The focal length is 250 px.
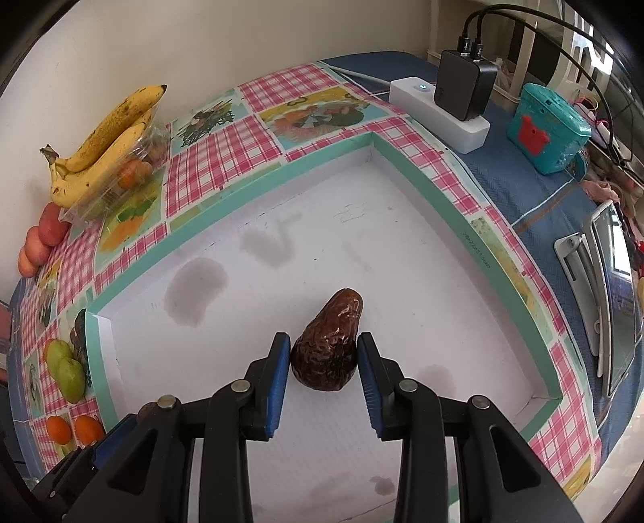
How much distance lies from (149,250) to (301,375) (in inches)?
5.50

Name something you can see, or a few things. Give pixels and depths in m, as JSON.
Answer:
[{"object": "power strip", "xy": [438, 110], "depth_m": 0.178}]

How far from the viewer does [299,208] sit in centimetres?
17.7

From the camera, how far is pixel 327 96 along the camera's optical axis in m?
0.24

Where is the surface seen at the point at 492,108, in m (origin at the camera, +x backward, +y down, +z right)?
(-0.221, -0.234, 0.239)

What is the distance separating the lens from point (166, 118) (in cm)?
28.5

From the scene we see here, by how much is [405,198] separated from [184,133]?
12.11 inches

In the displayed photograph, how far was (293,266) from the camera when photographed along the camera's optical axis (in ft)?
0.53

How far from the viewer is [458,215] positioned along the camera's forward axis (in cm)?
13.1

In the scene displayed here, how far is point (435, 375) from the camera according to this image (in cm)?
12.6

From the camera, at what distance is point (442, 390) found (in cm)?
12.2

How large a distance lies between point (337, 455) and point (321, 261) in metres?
0.12

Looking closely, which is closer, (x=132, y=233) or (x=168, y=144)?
(x=132, y=233)

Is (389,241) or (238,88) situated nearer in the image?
(389,241)

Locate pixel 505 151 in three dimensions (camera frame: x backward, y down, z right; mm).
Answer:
(-185, -135, 199)

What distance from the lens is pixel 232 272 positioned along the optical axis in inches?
6.55

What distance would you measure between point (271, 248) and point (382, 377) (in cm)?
11.7

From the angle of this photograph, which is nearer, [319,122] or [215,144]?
[319,122]
